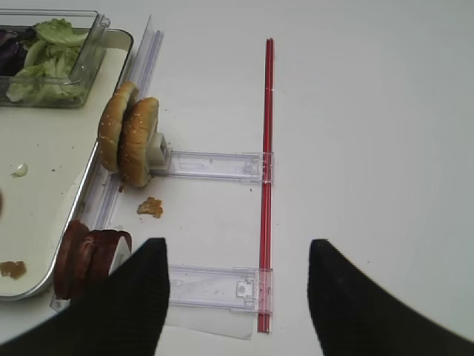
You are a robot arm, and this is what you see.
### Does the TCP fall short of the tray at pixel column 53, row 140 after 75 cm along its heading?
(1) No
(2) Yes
1

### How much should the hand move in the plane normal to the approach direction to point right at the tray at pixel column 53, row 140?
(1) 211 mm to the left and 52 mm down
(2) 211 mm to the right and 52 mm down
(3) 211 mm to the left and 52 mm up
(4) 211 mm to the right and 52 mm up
1

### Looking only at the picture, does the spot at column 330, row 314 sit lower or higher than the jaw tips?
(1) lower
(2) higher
1

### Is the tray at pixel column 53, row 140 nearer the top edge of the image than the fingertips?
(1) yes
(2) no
1

